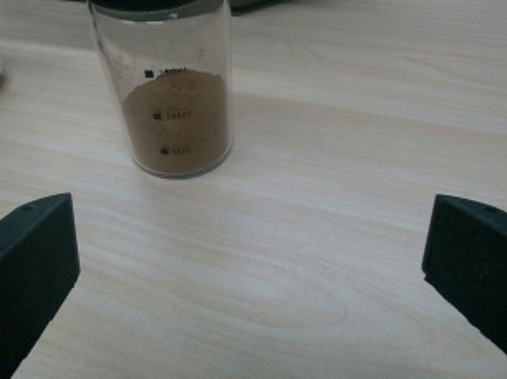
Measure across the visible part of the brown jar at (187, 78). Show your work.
Actual size ≈ 5.6 cm
Opposite edges: (112, 80), (230, 77)
Apparent size = √((230 − 112)² + (80 − 77)²) = 118 px
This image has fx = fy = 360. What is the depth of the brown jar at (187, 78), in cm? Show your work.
Distance from the camera = focal length × actual size / apparent size = 360 × 5.6 / 118 = 17.1 cm
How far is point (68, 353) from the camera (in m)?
0.14
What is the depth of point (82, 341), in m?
0.14
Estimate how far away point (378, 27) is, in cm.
31.1
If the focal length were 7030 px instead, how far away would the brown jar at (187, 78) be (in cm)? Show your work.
Distance from the camera = focal length × actual size / apparent size = 7030 × 5.6 / 118 = 333.6 cm
